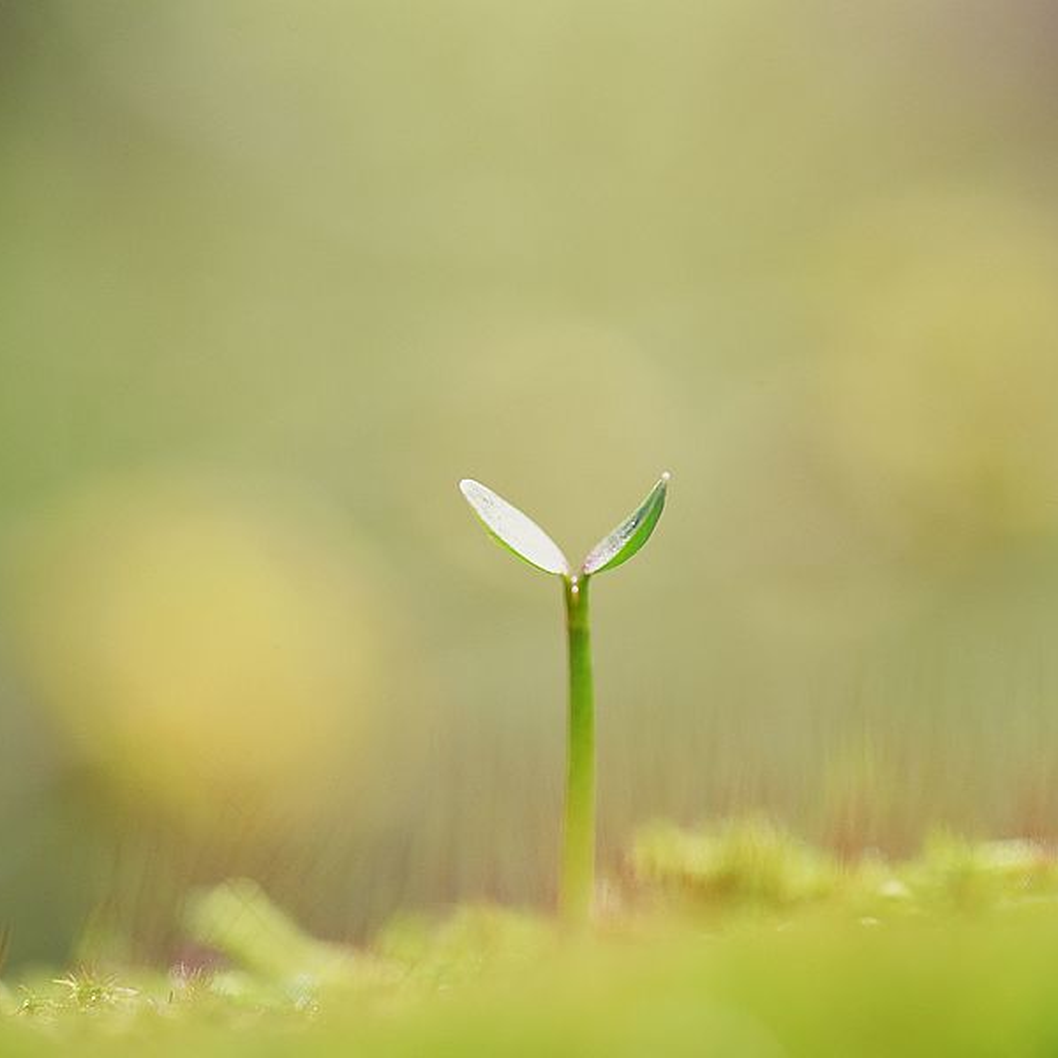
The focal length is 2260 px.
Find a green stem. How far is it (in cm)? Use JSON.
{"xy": [581, 760], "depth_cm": 16.1}
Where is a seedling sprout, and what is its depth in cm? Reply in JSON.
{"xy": [581, 662], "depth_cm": 15.7}
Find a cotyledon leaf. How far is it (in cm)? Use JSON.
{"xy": [514, 528], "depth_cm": 16.8}
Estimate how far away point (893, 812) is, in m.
0.178
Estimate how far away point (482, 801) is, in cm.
19.7
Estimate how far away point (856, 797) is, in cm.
17.7
